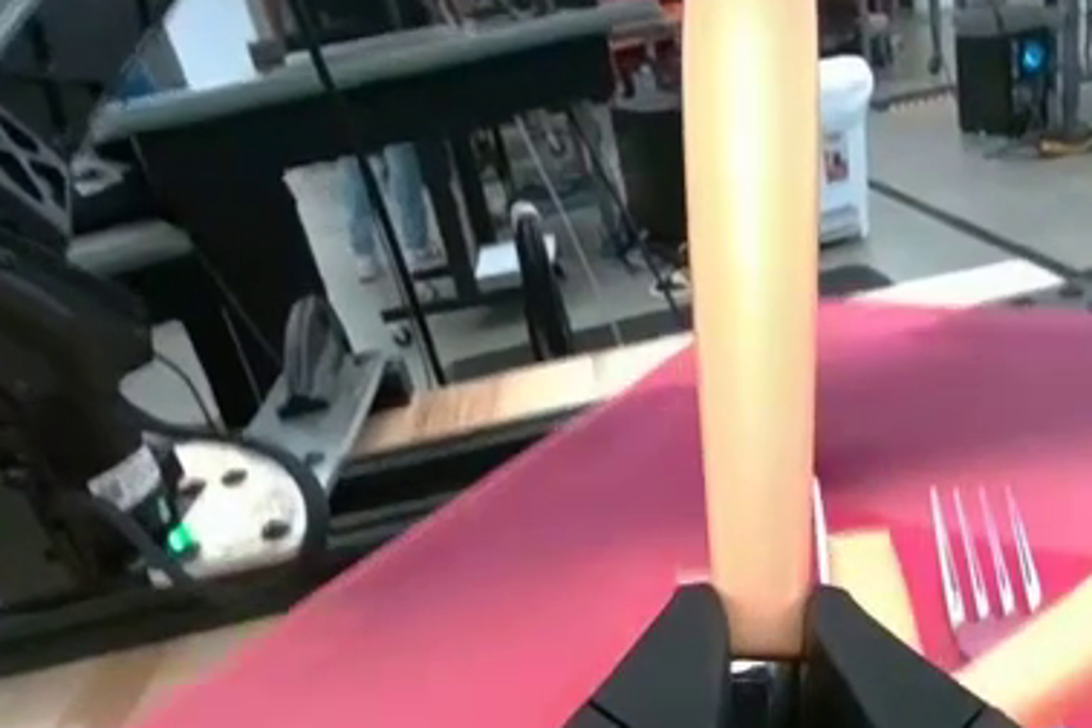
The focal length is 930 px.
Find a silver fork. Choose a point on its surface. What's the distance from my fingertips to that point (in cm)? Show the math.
Where the fingertips would meet: pixel (761, 630), depth: about 10.9 cm
Silver fork: pixel (983, 605), depth: about 23.4 cm
Ahead = object depth - fingertip depth = 23.4 - 10.9 = 12.5 cm
Right of the fingertips: about 6.8 cm
Down from the fingertips: about 1.5 cm
Distance = sqrt(ahead^2 + right^2 + down^2) = sqrt(12.5^2 + 6.8^2 + 1.5^2) = 14.3 cm
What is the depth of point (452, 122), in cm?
76.4
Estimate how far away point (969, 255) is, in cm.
313.5
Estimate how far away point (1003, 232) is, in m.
3.276
